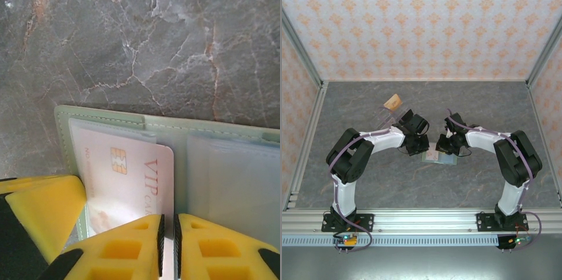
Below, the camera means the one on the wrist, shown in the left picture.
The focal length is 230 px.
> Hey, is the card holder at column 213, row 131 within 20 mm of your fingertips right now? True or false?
false
